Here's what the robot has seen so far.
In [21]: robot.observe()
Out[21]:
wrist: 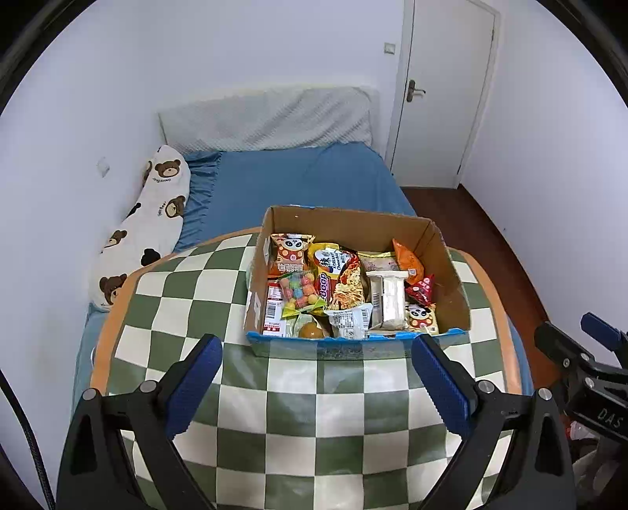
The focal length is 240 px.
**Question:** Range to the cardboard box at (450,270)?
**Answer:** 0.38 m.

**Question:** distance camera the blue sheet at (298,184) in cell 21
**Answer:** 1.22 m.

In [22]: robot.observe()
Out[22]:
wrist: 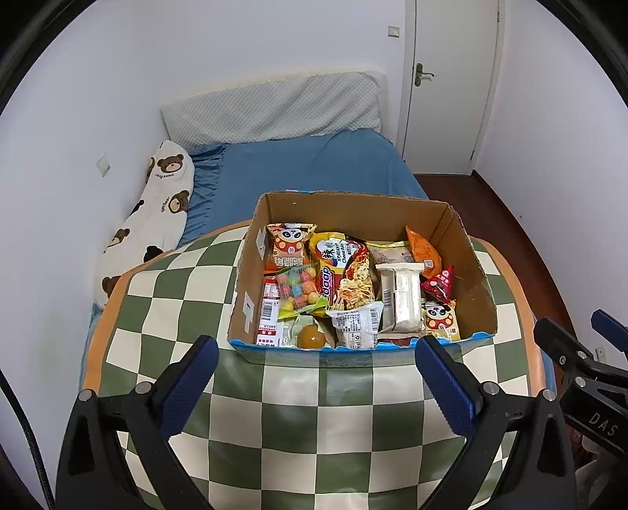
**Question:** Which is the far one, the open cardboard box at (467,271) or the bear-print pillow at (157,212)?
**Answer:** The bear-print pillow.

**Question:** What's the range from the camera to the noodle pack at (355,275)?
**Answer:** 0.36 m.

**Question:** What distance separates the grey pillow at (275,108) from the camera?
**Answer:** 1.29 m.

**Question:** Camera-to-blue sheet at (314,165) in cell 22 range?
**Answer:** 1.19 m.

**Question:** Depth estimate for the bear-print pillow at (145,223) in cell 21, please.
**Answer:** 0.94 m.

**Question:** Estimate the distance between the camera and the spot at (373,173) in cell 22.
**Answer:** 1.12 m.

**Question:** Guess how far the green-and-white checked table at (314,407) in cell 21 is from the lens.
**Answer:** 0.33 m.

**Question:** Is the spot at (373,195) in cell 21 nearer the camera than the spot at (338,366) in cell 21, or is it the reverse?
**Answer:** The spot at (338,366) in cell 21.

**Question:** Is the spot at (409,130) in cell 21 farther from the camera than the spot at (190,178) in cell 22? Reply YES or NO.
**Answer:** YES.

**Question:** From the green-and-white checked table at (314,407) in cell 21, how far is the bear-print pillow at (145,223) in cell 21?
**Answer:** 1.09 m.

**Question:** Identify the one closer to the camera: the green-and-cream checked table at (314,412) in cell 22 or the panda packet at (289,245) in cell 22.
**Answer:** The green-and-cream checked table.

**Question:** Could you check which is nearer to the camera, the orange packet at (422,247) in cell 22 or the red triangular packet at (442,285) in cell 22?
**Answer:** The red triangular packet.

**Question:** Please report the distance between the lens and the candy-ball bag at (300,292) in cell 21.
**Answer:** 0.39 m.

